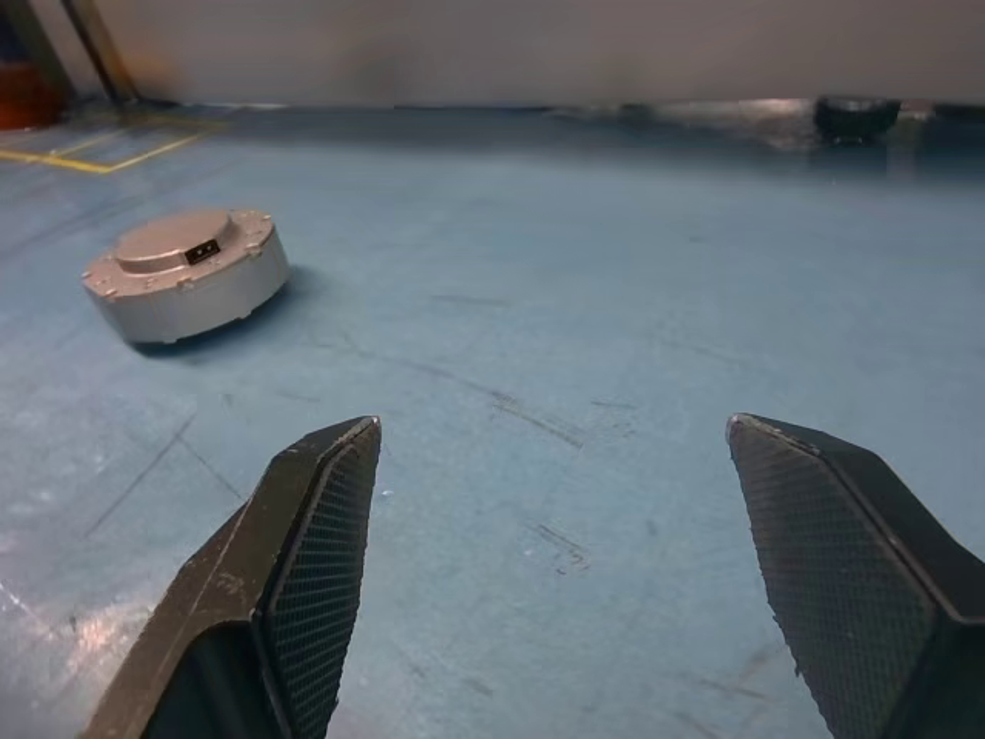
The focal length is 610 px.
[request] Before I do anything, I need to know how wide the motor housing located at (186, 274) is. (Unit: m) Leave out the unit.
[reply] 0.089
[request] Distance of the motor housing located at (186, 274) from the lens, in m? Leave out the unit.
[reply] 0.275
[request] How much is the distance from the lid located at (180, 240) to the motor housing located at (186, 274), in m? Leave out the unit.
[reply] 0.022
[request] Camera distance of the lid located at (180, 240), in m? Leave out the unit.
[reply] 0.286
